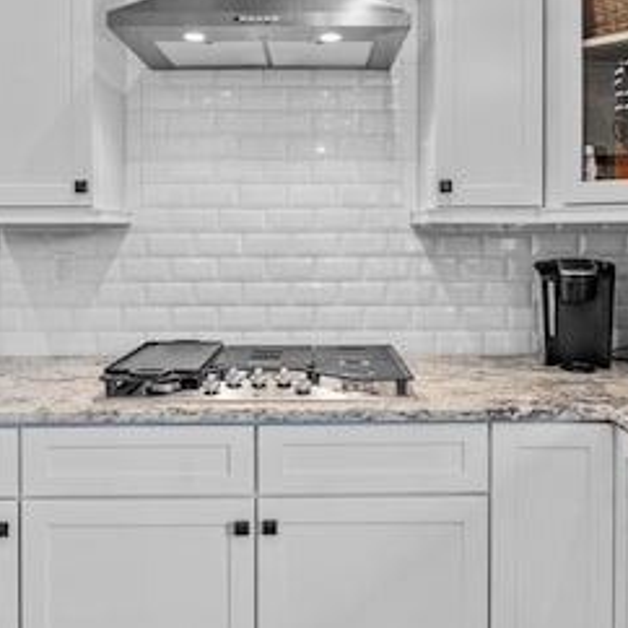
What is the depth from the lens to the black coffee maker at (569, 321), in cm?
248.2
